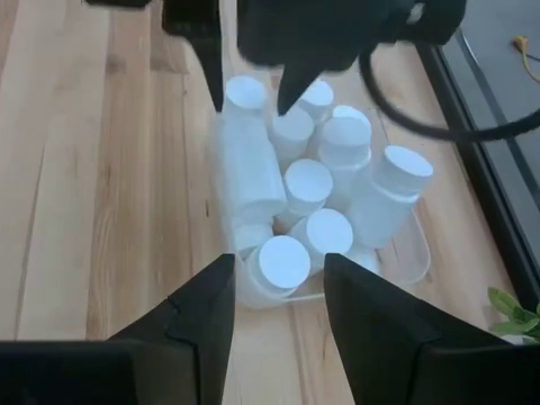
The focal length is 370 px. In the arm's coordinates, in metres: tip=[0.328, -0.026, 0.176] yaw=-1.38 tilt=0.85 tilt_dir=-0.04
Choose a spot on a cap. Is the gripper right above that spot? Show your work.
Cap: at (403, 173)
Where the gripper would land: (195, 338)
Error right in the image ≈ 0.122 m
Error up in the image ≈ 0.099 m
Image right, in the arm's axes = (cos(yaw), sin(yaw)) = (cos(-1.38), sin(-1.38)) = (0.190, -0.982)
Image up, in the arm's axes = (-sin(yaw), cos(yaw)) = (0.982, 0.190)
Move = error right × image right + error up × image up = 0.122 × (0.190, -0.982) + 0.099 × (0.982, 0.190) = (0.120, -0.101) m
New position = tip + move = (0.328, -0.026) + (0.120, -0.101) = (0.448, -0.127) m
Distance to move = √(0.120² + (-0.101)²) = 0.157 m
Lined up (within 0.02 m)? 0.157 ≥ 0.02, so no
